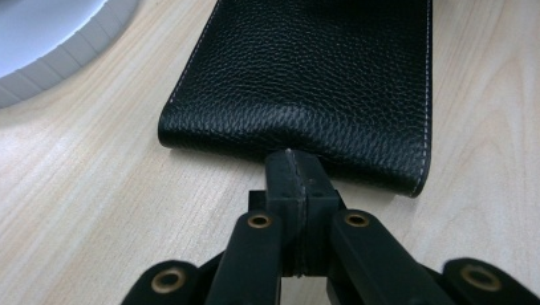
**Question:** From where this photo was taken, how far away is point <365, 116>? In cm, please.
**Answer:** about 9.4 centimeters

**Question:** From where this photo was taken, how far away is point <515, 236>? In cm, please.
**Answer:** about 10.2 centimeters

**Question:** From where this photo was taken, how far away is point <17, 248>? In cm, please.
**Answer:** about 10.9 centimeters

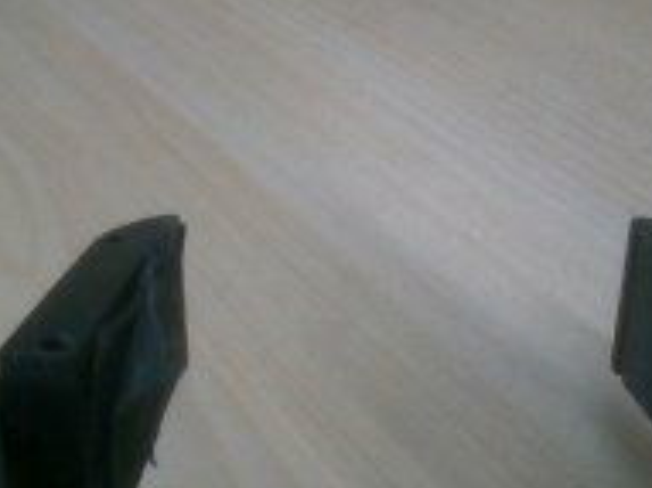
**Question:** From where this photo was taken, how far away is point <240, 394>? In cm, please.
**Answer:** about 14.0 centimeters

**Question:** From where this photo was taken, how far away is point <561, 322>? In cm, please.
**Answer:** about 12.8 centimeters

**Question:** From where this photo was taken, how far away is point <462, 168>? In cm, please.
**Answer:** about 14.5 centimeters

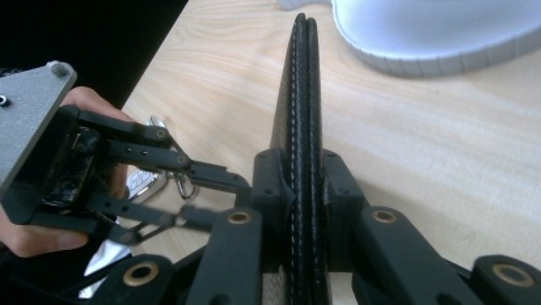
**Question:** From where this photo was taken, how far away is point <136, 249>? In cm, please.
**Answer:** about 28.9 centimeters

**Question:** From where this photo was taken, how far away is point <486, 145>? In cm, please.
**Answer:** about 13.5 centimeters

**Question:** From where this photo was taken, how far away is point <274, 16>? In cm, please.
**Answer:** about 29.1 centimeters

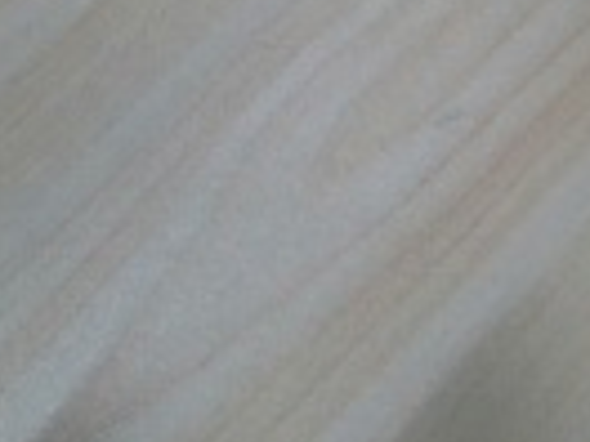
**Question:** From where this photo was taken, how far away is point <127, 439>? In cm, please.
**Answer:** about 11.3 centimeters

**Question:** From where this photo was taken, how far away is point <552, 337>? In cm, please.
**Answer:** about 12.2 centimeters

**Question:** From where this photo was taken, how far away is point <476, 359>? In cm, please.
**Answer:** about 12.0 centimeters

